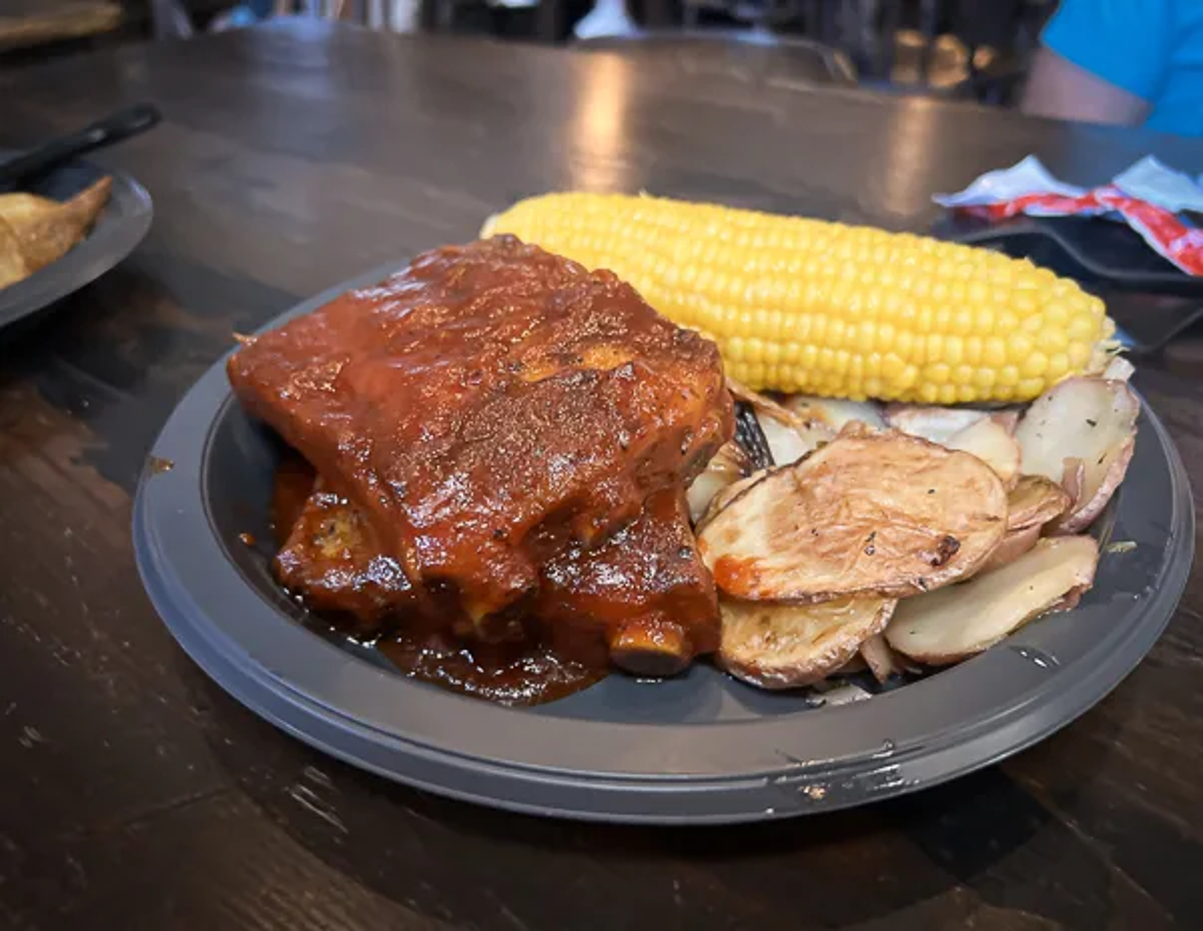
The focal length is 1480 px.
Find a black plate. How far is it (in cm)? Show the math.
Location: (624, 719)
Edges: (167, 623), (1089, 703)
Size in pixels = √((1089 − 167)² + (703 − 623)²) = 925 px
Physical size ≈ 19.4 cm
Distance from the camera = focal length × physical size ÷ size in pixels = 1480 × 19.4 ÷ 925 = 31.0 cm
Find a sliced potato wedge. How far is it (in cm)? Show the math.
Location: (859, 522)
Edges: (702, 550), (1003, 494)
Size in pixels = √((1003 − 702)² + (550 − 494)²) = 306 px
Physical size ≈ 7.2 cm
Distance from the camera = focal length × physical size ÷ size in pixels = 1480 × 7.2 ÷ 306 = 34.8 cm
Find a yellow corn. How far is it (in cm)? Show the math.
Location: (831, 295)
Edges: (488, 223), (1101, 362)
Size in pixels = √((1101 − 488)² + (362 − 223)²) = 629 px
Physical size ≈ 18.7 cm
Distance from the camera = focal length × physical size ÷ size in pixels = 1480 × 18.7 ÷ 629 = 44.0 cm
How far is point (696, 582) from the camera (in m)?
0.336
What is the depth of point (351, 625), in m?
0.352
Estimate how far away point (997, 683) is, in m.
0.309
